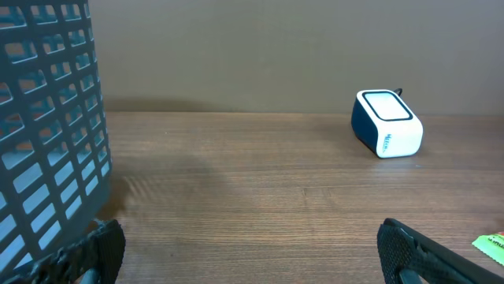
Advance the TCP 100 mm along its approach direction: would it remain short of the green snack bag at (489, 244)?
Yes
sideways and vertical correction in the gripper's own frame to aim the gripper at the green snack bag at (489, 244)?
271 mm to the right and 159 mm down
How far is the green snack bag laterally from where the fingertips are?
271 mm to the right
